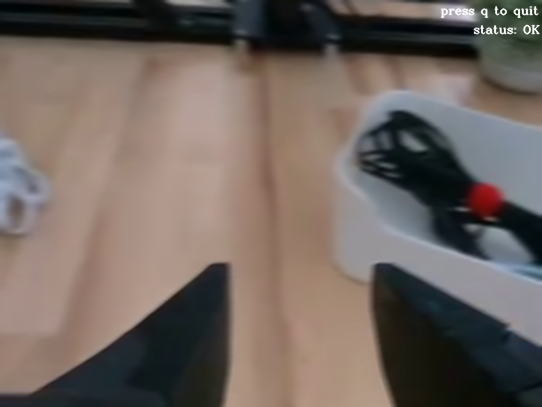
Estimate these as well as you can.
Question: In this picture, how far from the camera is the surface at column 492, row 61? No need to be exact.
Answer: Somewhere near 58 cm.

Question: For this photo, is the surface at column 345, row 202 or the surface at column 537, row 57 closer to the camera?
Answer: the surface at column 345, row 202

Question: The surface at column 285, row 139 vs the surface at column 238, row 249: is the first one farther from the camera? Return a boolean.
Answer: True

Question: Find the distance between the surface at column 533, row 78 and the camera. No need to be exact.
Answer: The camera is 57 cm from the surface at column 533, row 78.

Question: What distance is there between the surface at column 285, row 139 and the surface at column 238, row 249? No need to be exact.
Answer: approx 15 cm

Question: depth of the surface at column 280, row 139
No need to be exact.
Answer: About 50 cm.

